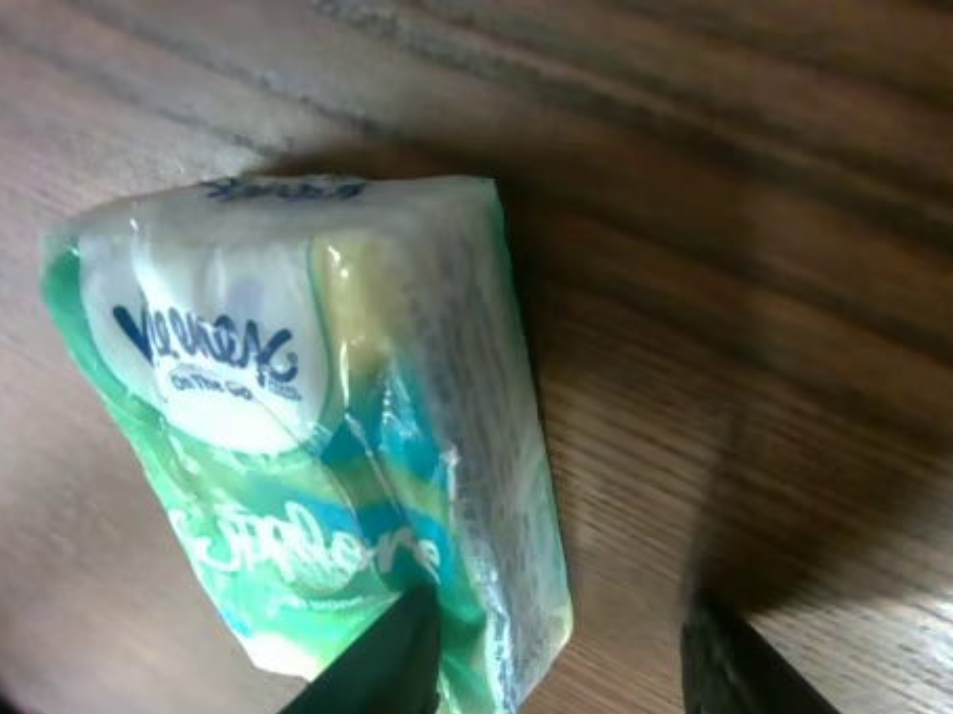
Compared with the fingertips, the packet sits off to the side by 2.8 centimeters to the left.
Relative to where the jaws point in the wrist view, the packet is 4.8 centimeters up.
